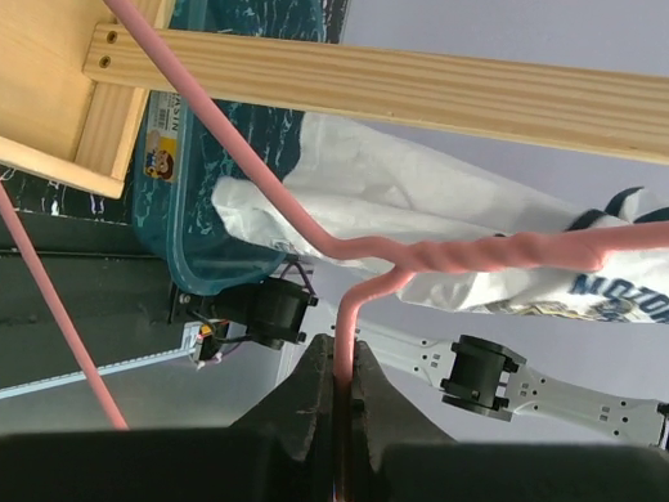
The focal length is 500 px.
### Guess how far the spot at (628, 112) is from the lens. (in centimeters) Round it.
28 centimeters

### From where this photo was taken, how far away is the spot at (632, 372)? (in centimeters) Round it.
79 centimeters

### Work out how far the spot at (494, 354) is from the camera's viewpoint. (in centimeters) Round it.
62 centimeters

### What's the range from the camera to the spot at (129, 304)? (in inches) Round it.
22 inches

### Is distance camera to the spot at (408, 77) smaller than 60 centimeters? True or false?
True

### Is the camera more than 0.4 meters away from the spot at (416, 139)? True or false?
True

